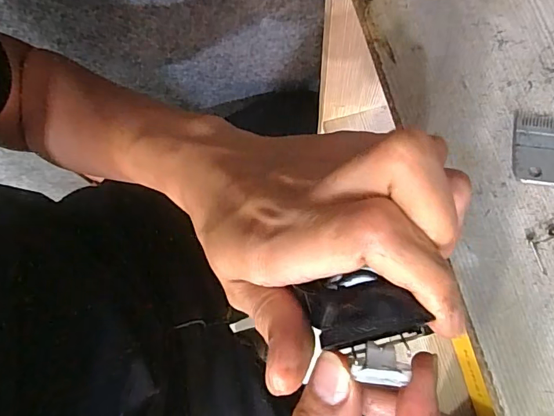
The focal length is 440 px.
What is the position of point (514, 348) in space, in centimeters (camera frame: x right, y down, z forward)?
(12.0, 7.1, 21.9)

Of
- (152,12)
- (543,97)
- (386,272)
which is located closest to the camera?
(386,272)

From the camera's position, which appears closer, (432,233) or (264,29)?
(432,233)

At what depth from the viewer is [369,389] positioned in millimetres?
157

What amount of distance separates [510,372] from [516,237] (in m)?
0.068

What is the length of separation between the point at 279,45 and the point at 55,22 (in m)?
0.282

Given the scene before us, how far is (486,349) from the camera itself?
220 millimetres

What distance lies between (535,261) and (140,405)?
1.118 ft

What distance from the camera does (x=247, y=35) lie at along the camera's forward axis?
58.9 centimetres

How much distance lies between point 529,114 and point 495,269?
9.2cm

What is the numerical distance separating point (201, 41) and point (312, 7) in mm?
149

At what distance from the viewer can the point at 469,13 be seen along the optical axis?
0.266m

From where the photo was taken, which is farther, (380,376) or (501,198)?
(501,198)

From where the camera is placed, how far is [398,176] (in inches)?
5.18

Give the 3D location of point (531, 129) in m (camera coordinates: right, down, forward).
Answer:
(0.141, -0.044, 0.241)

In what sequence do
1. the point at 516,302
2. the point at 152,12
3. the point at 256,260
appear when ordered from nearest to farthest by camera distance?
the point at 256,260, the point at 516,302, the point at 152,12

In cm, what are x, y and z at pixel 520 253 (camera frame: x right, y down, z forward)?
(12.8, 2.4, 22.9)

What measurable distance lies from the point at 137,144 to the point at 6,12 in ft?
1.028

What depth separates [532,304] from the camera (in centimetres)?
22.3

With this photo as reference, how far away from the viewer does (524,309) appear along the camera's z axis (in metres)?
0.222

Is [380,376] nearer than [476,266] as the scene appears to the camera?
Yes

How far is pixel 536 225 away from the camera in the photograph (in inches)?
9.14

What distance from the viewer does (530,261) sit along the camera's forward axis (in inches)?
8.95
